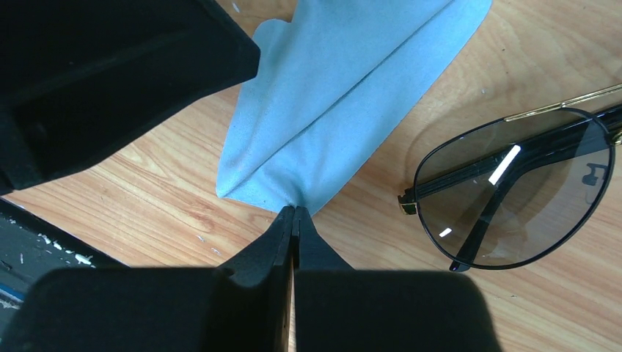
range the sunglasses at (513, 191) to the spot at (273, 127)	102 mm
range the light blue cloth at (345, 96) to the spot at (66, 243)	197 mm
range the spot at (372, 183) to the spot at (166, 205)	109 mm
range the spot at (520, 243) to the spot at (500, 317)	43 mm
sensor-to-spot at (166, 205) distance	169 mm
the spot at (520, 243) depth from viewpoint	131 mm
the sunglasses at (513, 191) camera depth	127 mm
